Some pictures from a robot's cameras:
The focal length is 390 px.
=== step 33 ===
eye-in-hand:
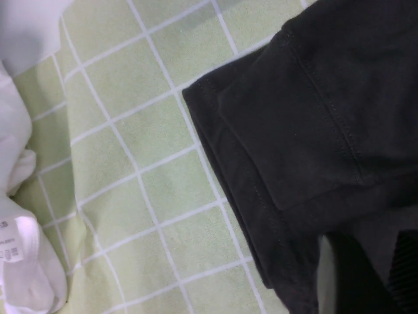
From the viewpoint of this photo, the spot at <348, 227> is 202 mm away.
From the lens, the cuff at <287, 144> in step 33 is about 218 mm away.
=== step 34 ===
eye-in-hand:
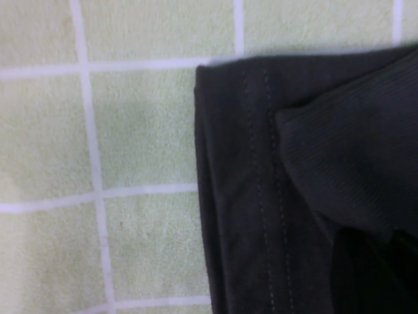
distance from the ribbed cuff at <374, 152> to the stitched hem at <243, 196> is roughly 40 mm
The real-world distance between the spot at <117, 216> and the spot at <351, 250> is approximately 69 mm.
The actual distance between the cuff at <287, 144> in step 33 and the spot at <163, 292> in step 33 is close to 126 mm.
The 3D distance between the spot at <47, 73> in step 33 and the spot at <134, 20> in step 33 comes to 85 mm.
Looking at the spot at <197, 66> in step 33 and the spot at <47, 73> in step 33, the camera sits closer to the spot at <197, 66> in step 33.
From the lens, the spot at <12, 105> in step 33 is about 280 mm away.
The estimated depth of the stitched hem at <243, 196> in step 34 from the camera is 119 mm.
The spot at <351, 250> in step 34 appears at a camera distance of 102 mm.
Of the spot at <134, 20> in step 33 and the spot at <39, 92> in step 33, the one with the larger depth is the spot at <39, 92> in step 33.
